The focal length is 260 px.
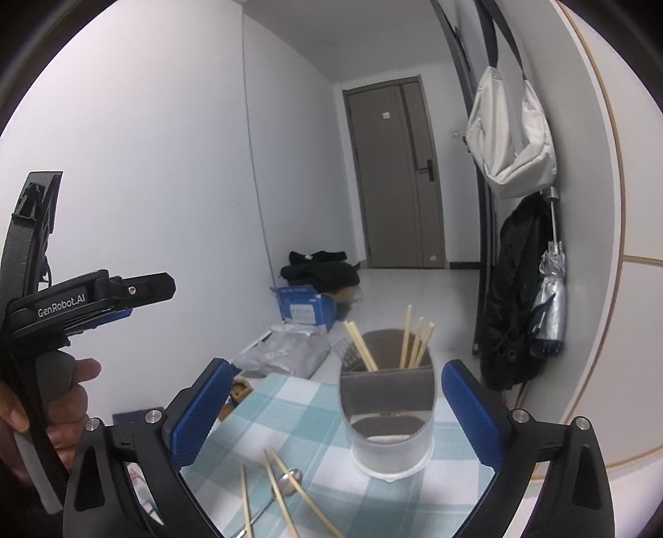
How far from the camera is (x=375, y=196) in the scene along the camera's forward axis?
2521 millimetres

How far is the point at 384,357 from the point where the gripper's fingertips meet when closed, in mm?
192

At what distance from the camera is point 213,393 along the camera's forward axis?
0.086 meters

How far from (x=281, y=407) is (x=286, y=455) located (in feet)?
0.373

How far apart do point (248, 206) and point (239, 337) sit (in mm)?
713

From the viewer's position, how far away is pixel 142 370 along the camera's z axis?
2.487 ft

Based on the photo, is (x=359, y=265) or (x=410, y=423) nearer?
(x=410, y=423)

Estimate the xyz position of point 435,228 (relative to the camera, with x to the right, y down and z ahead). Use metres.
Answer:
(0.949, -0.586, 2.360)

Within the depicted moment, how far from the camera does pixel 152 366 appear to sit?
80.4 centimetres

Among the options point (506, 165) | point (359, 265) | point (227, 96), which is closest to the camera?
point (506, 165)

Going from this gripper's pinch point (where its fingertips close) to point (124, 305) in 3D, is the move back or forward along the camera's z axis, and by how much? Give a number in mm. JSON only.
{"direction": "back", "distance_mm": 27}

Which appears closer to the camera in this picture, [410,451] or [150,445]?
[150,445]

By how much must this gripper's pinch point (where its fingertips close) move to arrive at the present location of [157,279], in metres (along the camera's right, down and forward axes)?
(-0.120, -0.042, 0.008)

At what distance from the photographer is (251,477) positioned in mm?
282

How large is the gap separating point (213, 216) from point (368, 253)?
1.919 metres

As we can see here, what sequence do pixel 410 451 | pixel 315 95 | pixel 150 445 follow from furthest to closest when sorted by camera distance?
pixel 315 95 > pixel 410 451 > pixel 150 445

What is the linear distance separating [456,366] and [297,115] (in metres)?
2.122

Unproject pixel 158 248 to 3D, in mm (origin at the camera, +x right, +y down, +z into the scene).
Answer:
(-730, -156, 840)

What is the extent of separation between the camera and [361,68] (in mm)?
1925

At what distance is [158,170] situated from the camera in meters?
0.788

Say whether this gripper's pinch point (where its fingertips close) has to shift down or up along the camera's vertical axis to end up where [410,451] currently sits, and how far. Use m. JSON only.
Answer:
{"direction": "down", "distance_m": 0.147}

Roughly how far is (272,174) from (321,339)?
1048 millimetres

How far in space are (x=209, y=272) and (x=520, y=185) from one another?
1.202m

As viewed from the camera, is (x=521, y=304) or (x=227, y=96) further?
(x=227, y=96)

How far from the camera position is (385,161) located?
2332 mm

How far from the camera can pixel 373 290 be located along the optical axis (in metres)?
2.151

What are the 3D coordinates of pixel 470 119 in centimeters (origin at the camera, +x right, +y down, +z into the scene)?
(28.0, -35.8, 40.5)
